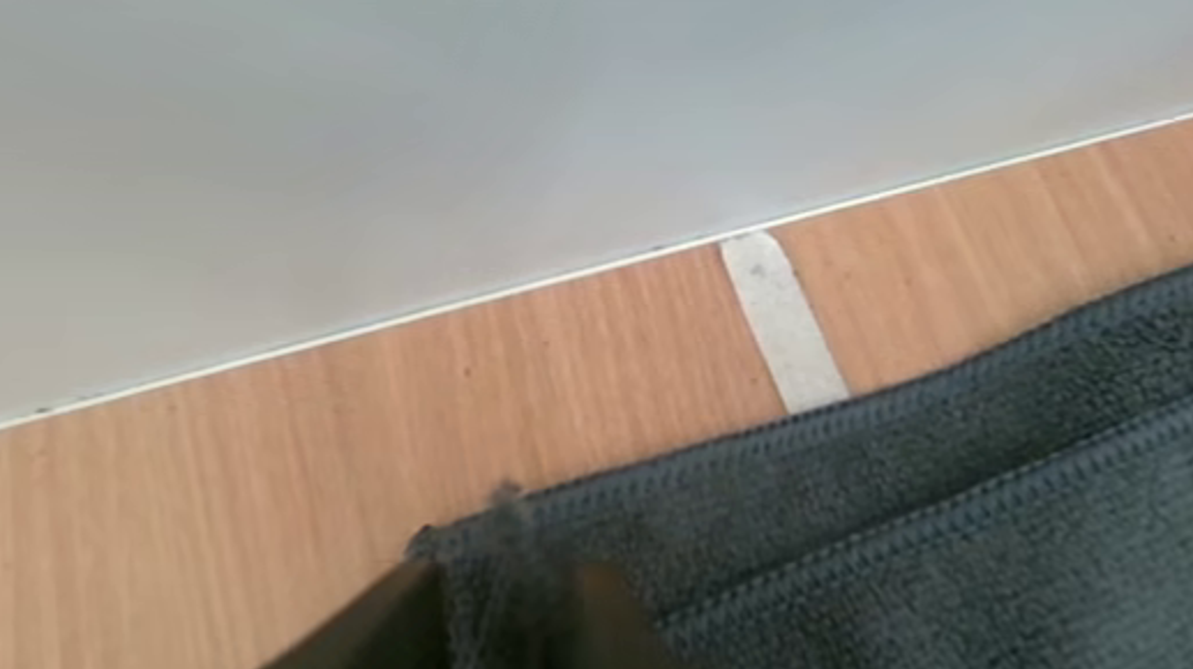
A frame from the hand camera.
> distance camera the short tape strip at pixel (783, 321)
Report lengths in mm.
Around 159 mm
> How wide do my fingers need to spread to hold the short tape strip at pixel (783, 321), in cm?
Around 1.1 cm
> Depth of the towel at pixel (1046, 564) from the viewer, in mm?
Around 137 mm
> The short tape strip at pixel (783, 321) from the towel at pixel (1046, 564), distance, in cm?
Around 5.7 cm
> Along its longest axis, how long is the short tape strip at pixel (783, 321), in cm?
Around 3.4 cm
